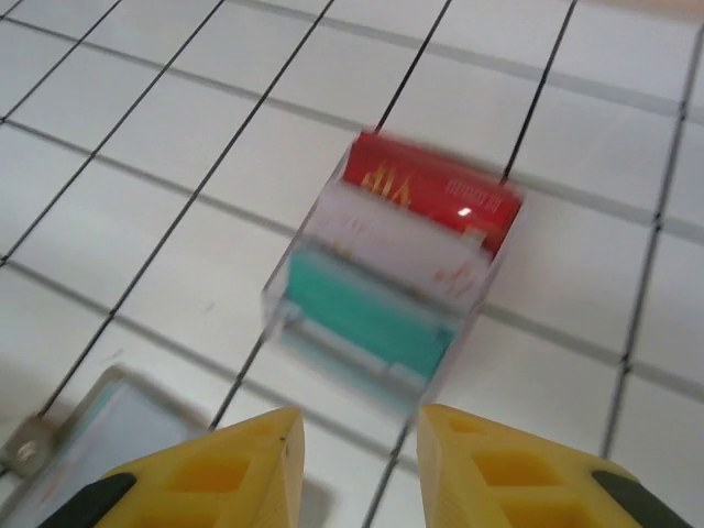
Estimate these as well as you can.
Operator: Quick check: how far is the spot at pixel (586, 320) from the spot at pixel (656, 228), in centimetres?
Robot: 8.3
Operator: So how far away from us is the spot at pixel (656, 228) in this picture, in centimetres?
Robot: 27.6
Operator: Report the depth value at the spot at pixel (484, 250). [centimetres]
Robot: 21.0
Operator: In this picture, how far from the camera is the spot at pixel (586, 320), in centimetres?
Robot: 25.5
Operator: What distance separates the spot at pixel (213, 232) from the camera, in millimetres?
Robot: 301
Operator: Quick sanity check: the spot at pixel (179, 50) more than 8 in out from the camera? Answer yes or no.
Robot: yes
